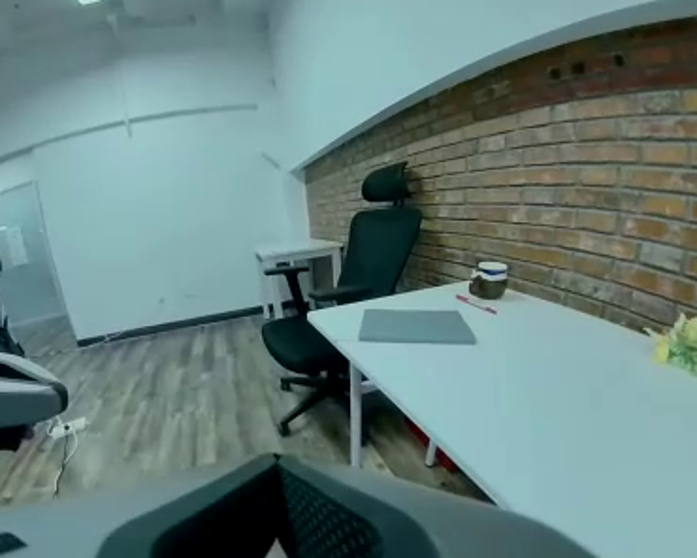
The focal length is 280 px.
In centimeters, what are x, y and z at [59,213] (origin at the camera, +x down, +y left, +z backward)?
(-75.3, 271.3, -188.6)

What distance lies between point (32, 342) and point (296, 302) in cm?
378.2

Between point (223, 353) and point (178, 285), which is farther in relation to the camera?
point (178, 285)

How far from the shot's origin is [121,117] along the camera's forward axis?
201.6 centimetres

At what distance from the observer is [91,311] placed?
2153 mm

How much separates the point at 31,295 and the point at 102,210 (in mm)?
1563

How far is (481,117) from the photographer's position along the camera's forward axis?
37.98 inches

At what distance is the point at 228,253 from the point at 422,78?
231.3 cm

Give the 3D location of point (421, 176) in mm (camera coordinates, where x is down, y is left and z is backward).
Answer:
(-471, -340, -1322)

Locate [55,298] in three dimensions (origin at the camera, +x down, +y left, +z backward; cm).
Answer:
(11.4, 330.5, -220.5)

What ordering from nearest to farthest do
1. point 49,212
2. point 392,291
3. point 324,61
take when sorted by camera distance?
point 392,291, point 324,61, point 49,212

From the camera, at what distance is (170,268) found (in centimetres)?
246.8

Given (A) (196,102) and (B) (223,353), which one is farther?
(A) (196,102)

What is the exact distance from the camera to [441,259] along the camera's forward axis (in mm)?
1283

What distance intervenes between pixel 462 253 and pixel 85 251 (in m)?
3.12

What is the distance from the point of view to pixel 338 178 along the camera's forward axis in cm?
212.2

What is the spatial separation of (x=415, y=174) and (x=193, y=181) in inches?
83.48

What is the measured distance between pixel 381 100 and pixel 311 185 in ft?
4.85

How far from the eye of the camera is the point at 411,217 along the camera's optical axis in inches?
48.57

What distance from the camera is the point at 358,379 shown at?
78.8 centimetres

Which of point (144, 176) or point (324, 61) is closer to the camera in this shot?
point (324, 61)

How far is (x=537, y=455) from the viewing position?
0.26m

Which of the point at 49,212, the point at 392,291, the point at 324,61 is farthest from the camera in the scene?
the point at 49,212
